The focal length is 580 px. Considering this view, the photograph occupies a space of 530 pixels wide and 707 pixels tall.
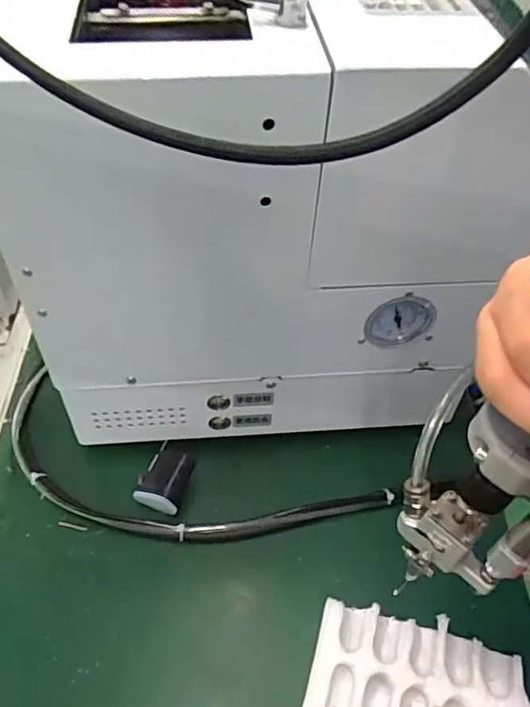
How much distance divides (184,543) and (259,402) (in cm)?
11.7

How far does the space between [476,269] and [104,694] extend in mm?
344

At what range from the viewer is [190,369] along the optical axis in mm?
394

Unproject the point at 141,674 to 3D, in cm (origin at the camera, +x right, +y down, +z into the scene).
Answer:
(-7.8, 20.4, 34.2)

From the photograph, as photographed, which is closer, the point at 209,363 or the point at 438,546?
the point at 438,546

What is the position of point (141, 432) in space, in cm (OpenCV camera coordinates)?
(-9.6, 6.3, 44.1)

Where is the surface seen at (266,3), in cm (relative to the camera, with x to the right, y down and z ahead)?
(0.0, -16.3, 29.2)

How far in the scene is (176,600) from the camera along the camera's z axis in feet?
1.234

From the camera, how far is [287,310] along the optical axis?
0.364 meters

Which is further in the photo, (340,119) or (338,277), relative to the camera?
(338,277)

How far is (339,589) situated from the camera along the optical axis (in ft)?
1.256

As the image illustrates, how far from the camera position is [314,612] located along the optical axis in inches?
14.65

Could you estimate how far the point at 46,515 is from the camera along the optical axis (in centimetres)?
41.8

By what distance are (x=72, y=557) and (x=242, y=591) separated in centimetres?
12.5

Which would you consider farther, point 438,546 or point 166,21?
point 166,21

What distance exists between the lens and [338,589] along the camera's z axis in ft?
1.256

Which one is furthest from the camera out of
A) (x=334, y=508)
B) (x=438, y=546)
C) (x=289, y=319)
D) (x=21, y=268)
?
(x=334, y=508)

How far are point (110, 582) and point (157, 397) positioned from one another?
0.440 feet

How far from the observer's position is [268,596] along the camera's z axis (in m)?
0.381

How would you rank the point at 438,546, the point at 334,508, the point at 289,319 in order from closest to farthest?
1. the point at 438,546
2. the point at 289,319
3. the point at 334,508

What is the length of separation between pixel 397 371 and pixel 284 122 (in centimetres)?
20.2

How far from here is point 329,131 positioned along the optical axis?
286 millimetres

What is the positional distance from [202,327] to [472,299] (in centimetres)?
17.0
